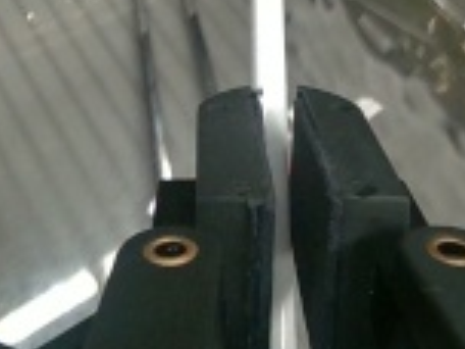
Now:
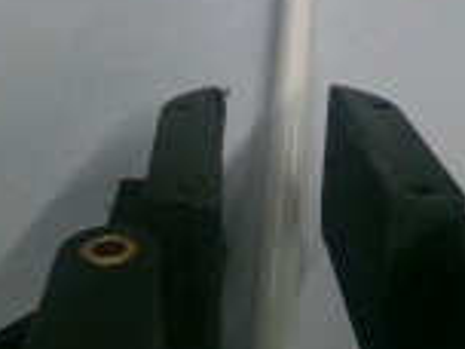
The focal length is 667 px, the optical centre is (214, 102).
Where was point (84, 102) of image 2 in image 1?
out of view
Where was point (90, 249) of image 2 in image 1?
on the gripper
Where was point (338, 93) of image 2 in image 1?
on the gripper
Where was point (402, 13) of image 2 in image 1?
out of view
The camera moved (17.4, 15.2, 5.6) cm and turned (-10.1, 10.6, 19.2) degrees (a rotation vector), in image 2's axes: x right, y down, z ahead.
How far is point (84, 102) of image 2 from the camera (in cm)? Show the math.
Same point in image 1: out of view, so can't triangulate
Estimated depth: about 12.1 cm
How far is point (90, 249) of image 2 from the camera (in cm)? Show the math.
Same point in image 1: it moves with the camera, so can't triangulate
Estimated depth: about 6.9 cm
